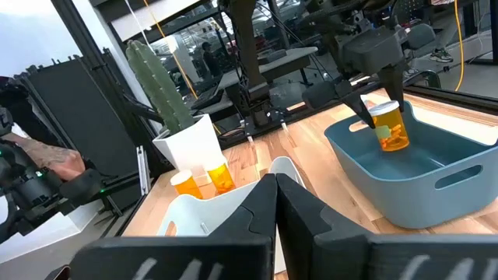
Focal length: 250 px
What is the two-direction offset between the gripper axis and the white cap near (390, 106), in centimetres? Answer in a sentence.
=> The gripper should go 18.6cm to the right and 2.7cm down.
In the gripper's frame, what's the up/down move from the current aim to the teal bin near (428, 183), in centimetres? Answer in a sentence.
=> Nudge it 7.1cm down.
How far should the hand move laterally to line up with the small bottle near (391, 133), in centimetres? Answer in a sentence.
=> My estimate is 19.3cm to the right.
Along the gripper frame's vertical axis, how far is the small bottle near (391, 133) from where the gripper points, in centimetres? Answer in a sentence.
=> It's 6.7cm down.
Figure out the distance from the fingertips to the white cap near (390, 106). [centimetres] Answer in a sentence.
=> I estimate 32.4cm.
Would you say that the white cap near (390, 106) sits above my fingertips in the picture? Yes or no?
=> Yes.
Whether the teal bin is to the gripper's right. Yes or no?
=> yes
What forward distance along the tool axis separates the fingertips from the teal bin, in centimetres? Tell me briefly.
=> Roughly 12.0cm.
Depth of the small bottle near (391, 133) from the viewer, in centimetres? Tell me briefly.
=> About 37.3cm.
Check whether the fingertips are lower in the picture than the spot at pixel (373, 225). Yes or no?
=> No.
